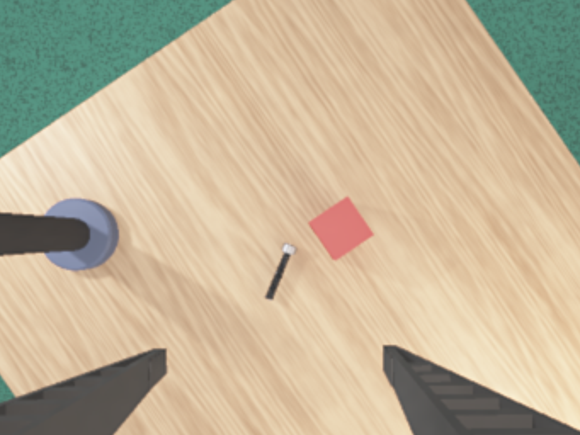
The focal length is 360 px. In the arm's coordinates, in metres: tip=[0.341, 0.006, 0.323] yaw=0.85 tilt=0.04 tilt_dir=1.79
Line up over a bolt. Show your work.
Bolt: at (281, 269)
Spot straight below the gripper: (295, 275)
Error right in the image: about -0.016 m
Error up in the image: about 0.010 m
Image right, in the arm's axes = (cos(yaw), sin(yaw)) = (cos(0.85), sin(0.85)) = (0.660, 0.751)
Image up, in the arm's axes = (-sin(yaw), cos(yaw)) = (-0.751, 0.660)
Move = error right * image right + error up * image up = -0.016 * (0.660, 0.751) + 0.010 * (-0.751, 0.660) = (-0.018, -0.005) m
Goal = tip + move = (0.341, 0.006) + (-0.018, -0.005) = (0.323, 0.001) m
Length of the move = sqrt((-0.018)^2 + (-0.005)^2) = 0.019 m
Lined up before the move (within 0.02 m)? 0.019 < 0.02, so yes
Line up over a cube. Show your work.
Cube: at (341, 228)
Spot straight below the gripper: (295, 275)
Error right in the image: about 0.055 m
Error up in the image: about 0.057 m
Image right, in the arm's axes = (cos(yaw), sin(yaw)) = (cos(0.85), sin(0.85)) = (0.660, 0.751)
Image up, in the arm's axes = (-sin(yaw), cos(yaw)) = (-0.751, 0.660)
Move = error right * image right + error up * image up = 0.055 * (0.660, 0.751) + 0.057 * (-0.751, 0.660) = (-0.007, 0.079) m
Goal = tip + move = (0.341, 0.006) + (-0.007, 0.079) = (0.334, 0.085) m
Length of the move = sqrt((-0.007)^2 + 0.079^2) = 0.079 m
Lined up before the move (within 0.02 m)? 0.079 >= 0.02, so no
